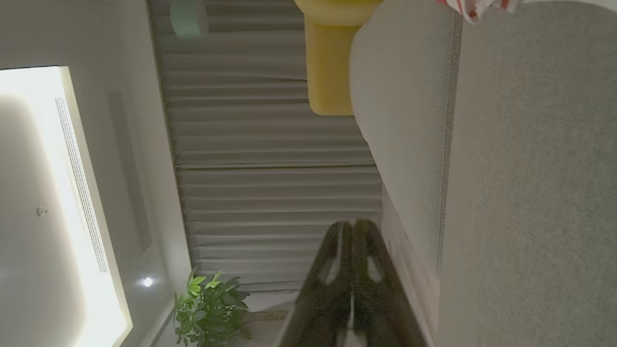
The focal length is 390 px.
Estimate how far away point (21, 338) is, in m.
2.368
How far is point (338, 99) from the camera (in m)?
2.780
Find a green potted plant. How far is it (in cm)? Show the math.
Position in the image: (210, 314)
Edge pixels: (173, 321), (248, 316)
Apparent span = sqrt((248 - 173)^2 + (321 - 316)^2) = 75 px
Actual span ≈ 64.6 cm
Depth = focal length * actual span / apparent span = 390 * 64.6 / 75 = 335.9 cm
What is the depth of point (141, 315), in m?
3.673
